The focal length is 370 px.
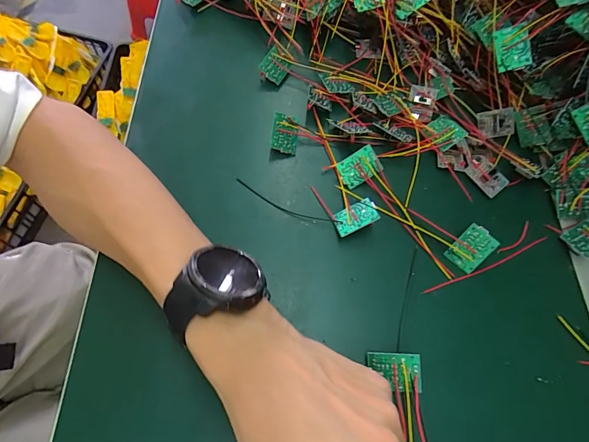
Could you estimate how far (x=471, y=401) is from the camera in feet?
1.035

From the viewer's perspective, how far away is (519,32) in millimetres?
318

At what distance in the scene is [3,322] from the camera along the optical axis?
1.213 ft

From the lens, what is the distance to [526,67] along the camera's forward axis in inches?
13.05

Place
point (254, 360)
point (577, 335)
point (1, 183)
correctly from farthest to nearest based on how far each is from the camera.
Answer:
1. point (1, 183)
2. point (577, 335)
3. point (254, 360)

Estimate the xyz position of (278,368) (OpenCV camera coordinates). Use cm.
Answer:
(-0.9, 8.1, 20.1)

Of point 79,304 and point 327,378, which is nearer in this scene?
point 327,378

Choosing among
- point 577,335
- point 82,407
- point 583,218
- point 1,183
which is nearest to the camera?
point 82,407

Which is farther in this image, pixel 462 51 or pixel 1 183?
pixel 1 183

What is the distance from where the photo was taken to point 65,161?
0.810 feet

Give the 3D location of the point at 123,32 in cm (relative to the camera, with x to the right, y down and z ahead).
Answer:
(-65.3, -72.2, 140.2)

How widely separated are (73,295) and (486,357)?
16.55 inches

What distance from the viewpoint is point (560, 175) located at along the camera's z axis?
0.340 m

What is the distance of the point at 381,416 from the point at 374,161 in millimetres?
204

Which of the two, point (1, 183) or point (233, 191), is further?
point (1, 183)

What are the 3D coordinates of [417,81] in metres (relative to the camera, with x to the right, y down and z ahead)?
(0.125, -0.143, 0.374)

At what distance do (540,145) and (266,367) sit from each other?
1.112ft

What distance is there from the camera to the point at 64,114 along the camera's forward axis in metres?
0.281

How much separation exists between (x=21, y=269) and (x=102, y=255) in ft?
0.702

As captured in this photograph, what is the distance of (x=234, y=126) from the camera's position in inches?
14.08

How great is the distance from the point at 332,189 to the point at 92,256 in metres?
0.338

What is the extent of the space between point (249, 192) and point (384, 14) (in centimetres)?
22.6

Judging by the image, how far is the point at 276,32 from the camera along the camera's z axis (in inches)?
15.08
